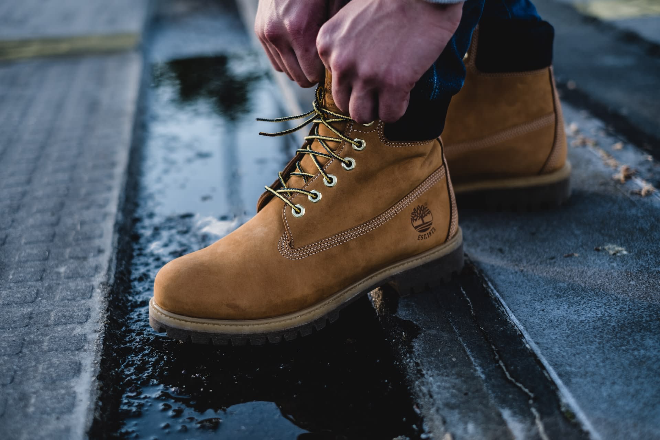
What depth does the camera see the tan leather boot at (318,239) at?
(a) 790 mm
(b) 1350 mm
a
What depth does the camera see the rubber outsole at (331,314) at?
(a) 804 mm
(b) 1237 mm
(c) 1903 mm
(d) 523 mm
a
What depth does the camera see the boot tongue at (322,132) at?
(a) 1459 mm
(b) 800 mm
b
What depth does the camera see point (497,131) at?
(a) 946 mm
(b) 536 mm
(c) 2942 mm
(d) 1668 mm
a
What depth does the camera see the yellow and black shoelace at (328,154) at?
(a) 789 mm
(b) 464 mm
a
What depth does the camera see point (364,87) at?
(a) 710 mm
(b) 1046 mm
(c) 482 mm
a
